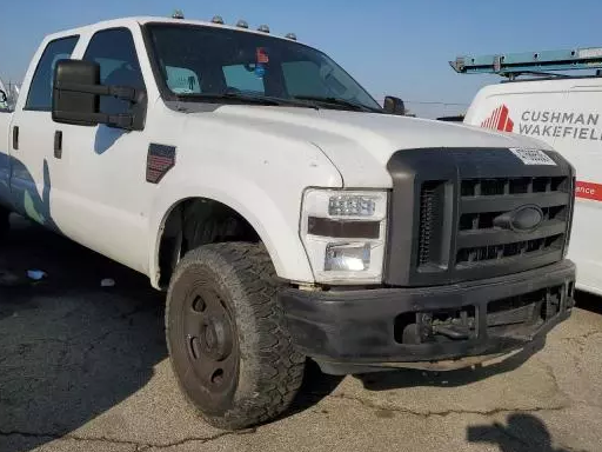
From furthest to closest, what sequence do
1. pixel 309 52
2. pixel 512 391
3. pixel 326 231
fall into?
pixel 309 52 → pixel 512 391 → pixel 326 231

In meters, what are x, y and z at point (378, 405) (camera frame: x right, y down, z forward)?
(0.41, 0.96, 3.40)

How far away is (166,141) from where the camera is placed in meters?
3.31

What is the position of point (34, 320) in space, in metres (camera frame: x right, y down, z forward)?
(-1.85, 0.66, 4.37)

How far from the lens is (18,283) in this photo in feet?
17.3

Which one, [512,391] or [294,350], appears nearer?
[294,350]

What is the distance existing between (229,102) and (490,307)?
1823mm

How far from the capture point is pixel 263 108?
332 centimetres

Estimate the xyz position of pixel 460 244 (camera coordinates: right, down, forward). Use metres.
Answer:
(0.67, 0.08, 2.68)

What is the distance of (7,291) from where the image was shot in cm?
502

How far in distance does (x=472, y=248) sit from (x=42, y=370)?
247cm

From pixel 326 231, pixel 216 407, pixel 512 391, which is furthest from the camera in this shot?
pixel 512 391

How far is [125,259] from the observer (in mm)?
3856

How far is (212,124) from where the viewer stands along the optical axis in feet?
10.0

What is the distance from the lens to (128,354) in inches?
152

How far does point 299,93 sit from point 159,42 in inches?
35.7

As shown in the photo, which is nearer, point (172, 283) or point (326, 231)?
point (326, 231)

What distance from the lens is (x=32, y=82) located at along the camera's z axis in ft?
16.8

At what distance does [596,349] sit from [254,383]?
2893 millimetres

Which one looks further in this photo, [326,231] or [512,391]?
[512,391]

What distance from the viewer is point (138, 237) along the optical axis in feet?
11.8

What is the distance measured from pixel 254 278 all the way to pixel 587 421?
78.0 inches

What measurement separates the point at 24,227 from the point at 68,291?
286 centimetres
